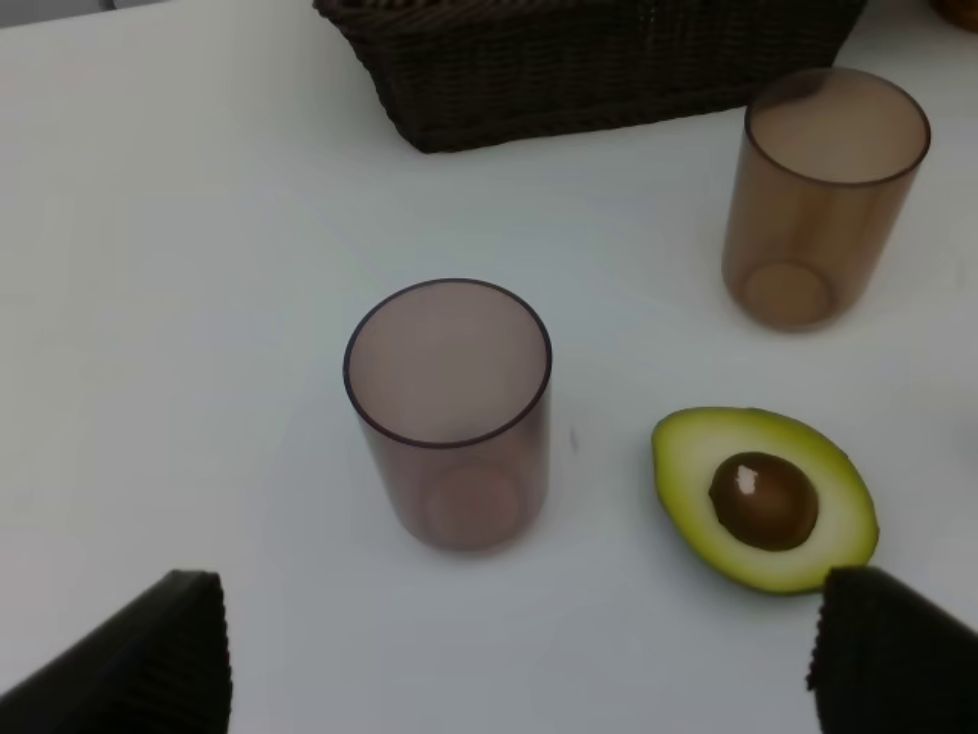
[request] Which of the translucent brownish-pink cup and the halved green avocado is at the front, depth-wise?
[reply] halved green avocado
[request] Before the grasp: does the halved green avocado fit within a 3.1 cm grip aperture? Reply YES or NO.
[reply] NO
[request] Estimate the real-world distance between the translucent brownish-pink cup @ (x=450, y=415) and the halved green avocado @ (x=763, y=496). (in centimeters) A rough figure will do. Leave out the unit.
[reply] 13
